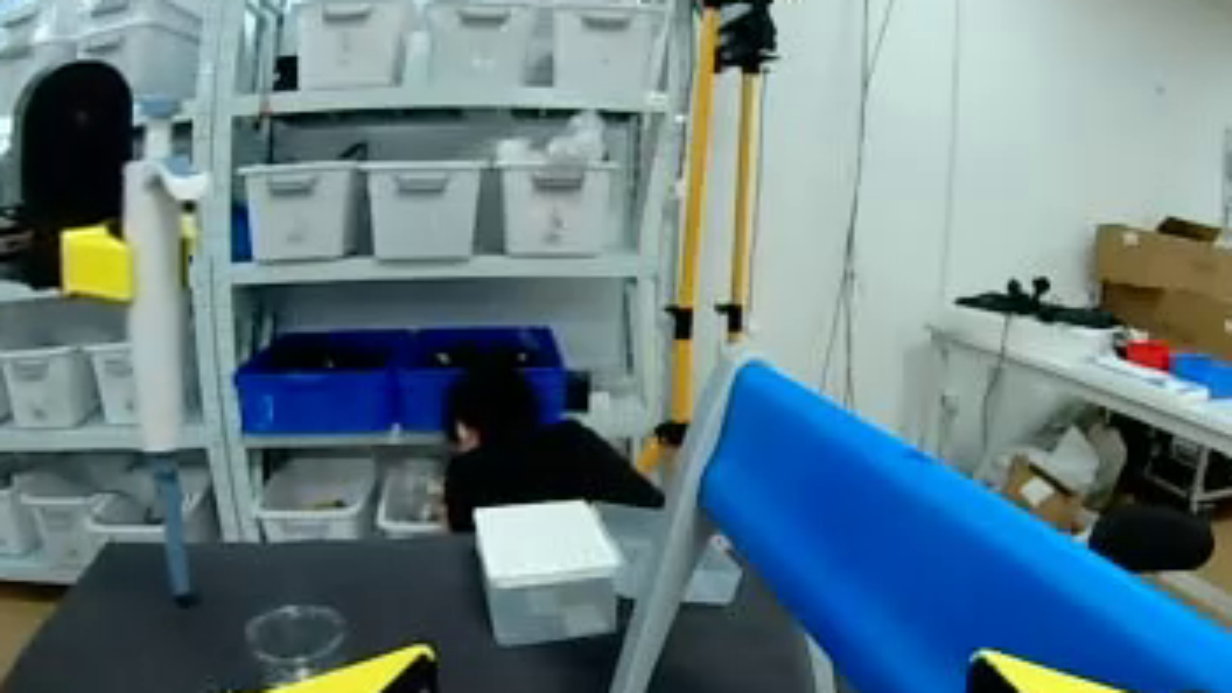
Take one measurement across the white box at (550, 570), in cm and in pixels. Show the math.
True size ≈ 10.6 cm
Opposite edges: (485, 579), (620, 561)
Apparent size = √((620 − 485)² + (579 − 561)²) = 136 px
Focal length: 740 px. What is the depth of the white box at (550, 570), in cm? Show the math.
Distance from the camera = focal length × true size / apparent size = 740 × 10.6 / 136 = 57.7 cm
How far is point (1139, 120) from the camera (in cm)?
294.8
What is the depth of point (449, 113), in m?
1.928
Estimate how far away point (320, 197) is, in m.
1.497
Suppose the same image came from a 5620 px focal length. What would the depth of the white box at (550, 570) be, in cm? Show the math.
Distance from the camera = focal length × true size / apparent size = 5620 × 10.6 / 136 = 438.0 cm
